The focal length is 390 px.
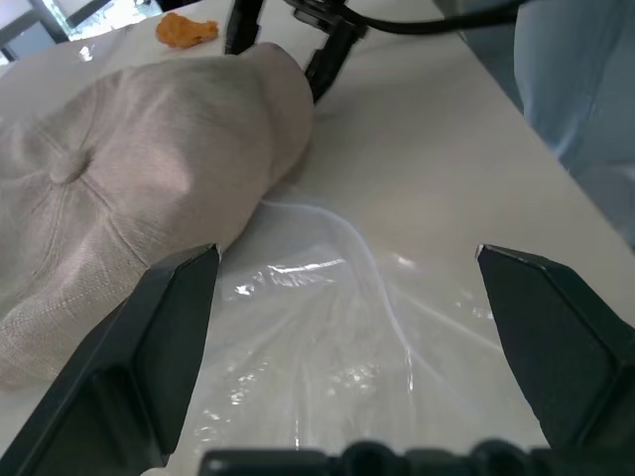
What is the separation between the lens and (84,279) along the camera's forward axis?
14.6 centimetres

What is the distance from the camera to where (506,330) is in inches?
3.45

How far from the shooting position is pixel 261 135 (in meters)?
0.18

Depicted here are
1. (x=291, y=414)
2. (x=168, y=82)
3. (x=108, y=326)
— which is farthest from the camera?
(x=168, y=82)

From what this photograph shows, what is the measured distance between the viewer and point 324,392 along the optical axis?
131 millimetres

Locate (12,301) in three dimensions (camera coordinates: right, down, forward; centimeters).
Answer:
(-13.4, 2.8, 17.0)

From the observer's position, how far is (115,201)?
161mm

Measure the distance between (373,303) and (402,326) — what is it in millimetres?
14

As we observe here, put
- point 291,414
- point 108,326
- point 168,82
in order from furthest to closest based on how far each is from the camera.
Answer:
point 168,82 > point 291,414 > point 108,326

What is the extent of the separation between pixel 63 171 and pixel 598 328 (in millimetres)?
222

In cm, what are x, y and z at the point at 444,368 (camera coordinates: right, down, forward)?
(4.1, 4.2, 12.6)

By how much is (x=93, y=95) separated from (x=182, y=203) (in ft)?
0.38

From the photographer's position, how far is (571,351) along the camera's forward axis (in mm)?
66

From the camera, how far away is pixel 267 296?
158 millimetres

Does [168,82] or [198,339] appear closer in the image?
[198,339]

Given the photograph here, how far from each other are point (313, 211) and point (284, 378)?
0.258 ft

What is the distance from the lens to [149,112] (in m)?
0.18

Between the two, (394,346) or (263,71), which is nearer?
(394,346)

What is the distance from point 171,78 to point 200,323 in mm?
138

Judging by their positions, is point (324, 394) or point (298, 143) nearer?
point (324, 394)

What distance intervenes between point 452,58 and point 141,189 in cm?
21.0

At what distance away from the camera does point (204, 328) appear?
0.09m

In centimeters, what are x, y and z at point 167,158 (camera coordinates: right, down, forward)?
(-6.1, -3.4, 16.0)
